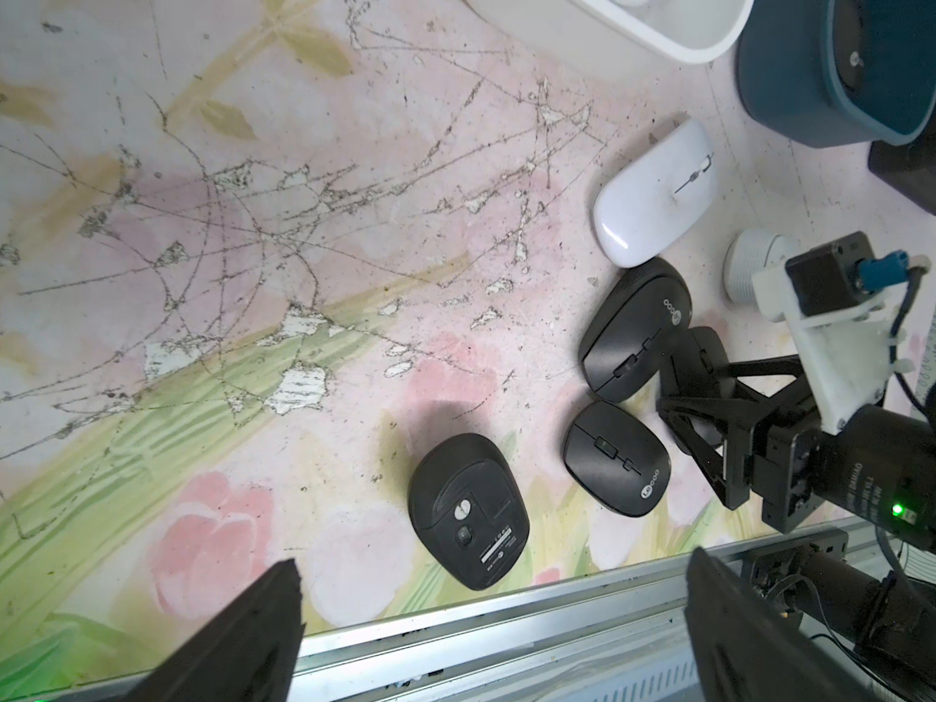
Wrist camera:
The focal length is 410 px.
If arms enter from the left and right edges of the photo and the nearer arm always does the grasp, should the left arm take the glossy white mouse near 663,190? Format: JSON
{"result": "no"}
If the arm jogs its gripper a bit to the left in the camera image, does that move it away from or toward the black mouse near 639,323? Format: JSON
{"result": "away from"}
